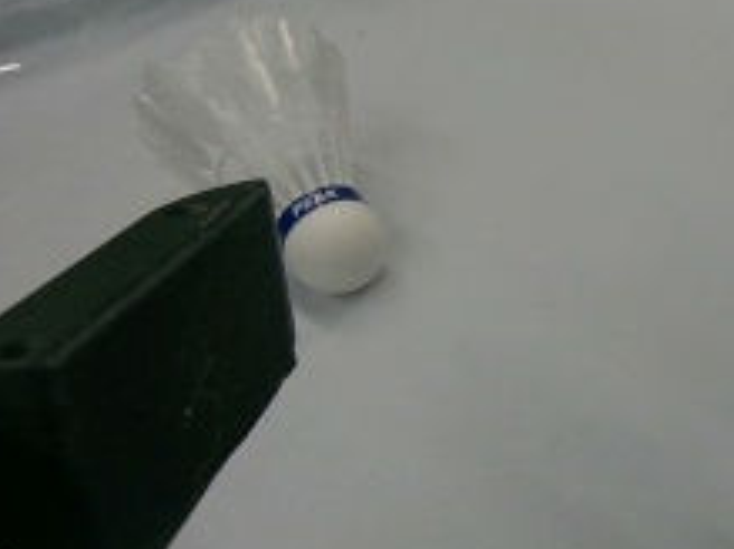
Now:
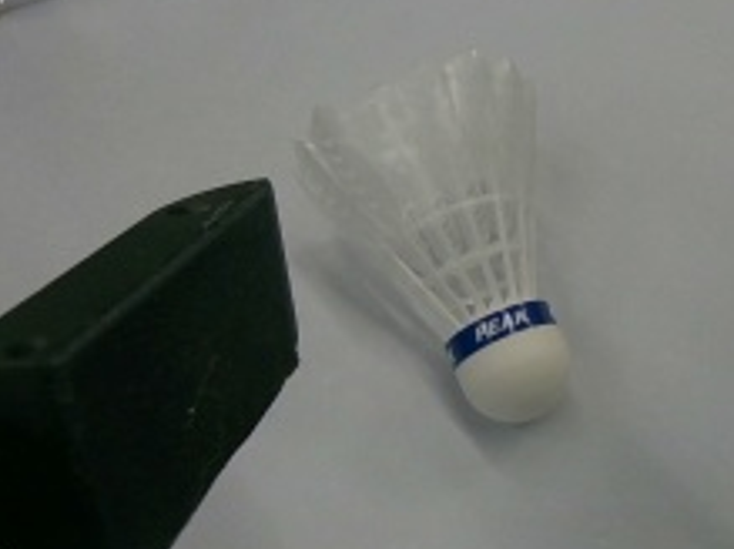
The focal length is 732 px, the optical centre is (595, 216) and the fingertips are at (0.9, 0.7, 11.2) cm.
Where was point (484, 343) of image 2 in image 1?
[298, 218]
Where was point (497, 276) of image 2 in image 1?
[310, 171]
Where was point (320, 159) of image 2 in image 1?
[153, 106]
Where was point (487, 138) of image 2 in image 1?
[290, 70]
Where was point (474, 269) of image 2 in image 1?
[290, 167]
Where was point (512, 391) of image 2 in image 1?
[325, 259]
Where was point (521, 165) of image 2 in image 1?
[326, 94]
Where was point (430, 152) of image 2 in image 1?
[243, 82]
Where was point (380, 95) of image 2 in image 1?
[197, 47]
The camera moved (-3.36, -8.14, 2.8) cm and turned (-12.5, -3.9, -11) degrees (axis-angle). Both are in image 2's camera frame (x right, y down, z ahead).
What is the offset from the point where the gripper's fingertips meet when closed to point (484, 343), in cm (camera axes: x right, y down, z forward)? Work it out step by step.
In image 1: (298, 218)
Lens distortion: small
Without the rotation = (298, 218) rotated by (12.5, 3.9, 11) degrees = (367, 6)
Parallax in y = 6 - 343 = -337 px
Pixels from centre = 6 - 216 = -210 px
Depth = (focal length × move down - pixels from centre × move ahead) / parallax = (732 × (-8.14) - (-210) × 2.8) / (-337) = (-5958.48 - (-588)) / (-337) = -5370.48 / (-337) = 15.9 cm
Right of the camera = (x - centre x) × depth / focal length = (484 - 595) × 15.9 / 732 = -2.4 cm
Down from the camera = (y - centre y) × depth / focal length = (343 - 216) × 15.9 / 732 = 2.8 cm
From the fingertips = (right, down, depth) - fingertips = (-2.4, 2.8, 15.9) - (0.9, 0.7, 11.2) = (-3.3, 2.1, 4.7) cm
Between the fingers? no
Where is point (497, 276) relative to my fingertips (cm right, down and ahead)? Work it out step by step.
In image 1: (310, 171)
Lens distortion: small
Without the rotation = (310, 171) rotated by (12.5, 3.9, 11) degrees = (384, -41)
Parallax in y = -41 - 276 = -317 px
Pixels from centre = -41 - 216 = -257 px
Depth = (focal length × move down - pixels from centre × move ahead) / parallax = (732 × (-8.14) - (-257) × 2.8) / (-317) = (-5958.48 - (-719.6)) / (-317) = -5238.88 / (-317) = 16.5 cm
Right of the camera = (x - centre x) × depth / focal length = (497 - 595) × 16.5 / 732 = -2.2 cm
Down from the camera = (y - centre y) × depth / focal length = (276 - 216) × 16.5 / 732 = 1.4 cm
From the fingertips = (right, down, depth) - fingertips = (-2.2, 1.4, 16.5) - (0.9, 0.7, 11.2) = (-3.1, 0.7, 5.3) cm
Between the fingers? no
